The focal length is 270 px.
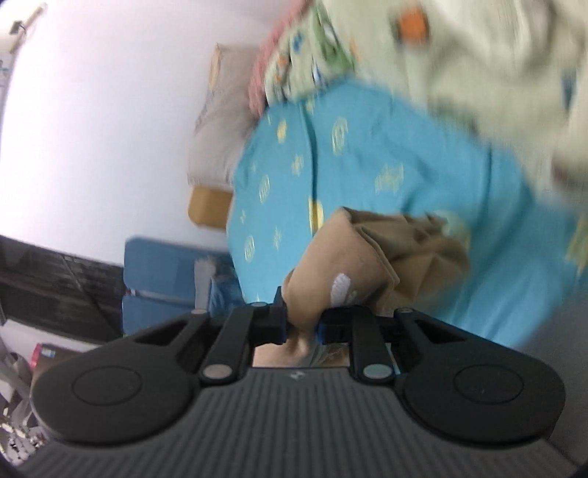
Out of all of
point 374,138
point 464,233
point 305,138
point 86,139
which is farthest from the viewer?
point 86,139

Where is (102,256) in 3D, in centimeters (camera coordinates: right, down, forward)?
(-120.0, 19.3, 134.5)

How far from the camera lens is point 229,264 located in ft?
4.687

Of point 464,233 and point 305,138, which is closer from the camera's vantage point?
point 464,233

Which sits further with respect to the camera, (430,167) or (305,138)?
(305,138)

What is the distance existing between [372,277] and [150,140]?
1.440 metres

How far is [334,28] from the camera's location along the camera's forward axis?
375 millimetres

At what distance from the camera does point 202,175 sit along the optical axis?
3.961ft

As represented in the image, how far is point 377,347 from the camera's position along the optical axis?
66mm

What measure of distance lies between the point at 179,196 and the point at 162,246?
32.0 centimetres

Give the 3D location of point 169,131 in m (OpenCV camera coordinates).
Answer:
(-0.663, -0.481, 1.224)

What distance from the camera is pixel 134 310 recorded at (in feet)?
4.868

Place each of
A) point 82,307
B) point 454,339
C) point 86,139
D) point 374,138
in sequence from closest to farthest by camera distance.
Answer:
1. point 454,339
2. point 374,138
3. point 86,139
4. point 82,307

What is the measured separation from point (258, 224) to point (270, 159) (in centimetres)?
22.2

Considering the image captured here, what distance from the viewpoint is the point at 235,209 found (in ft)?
3.846

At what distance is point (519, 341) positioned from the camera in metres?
0.176

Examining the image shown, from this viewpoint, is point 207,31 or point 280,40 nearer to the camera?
point 280,40

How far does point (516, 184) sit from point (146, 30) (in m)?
1.555

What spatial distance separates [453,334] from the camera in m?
0.068

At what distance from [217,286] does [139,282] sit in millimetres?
627

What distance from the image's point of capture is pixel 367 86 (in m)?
0.481

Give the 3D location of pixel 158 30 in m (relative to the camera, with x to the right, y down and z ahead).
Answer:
(-0.708, -0.982, 0.975)

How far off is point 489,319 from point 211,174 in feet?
3.909
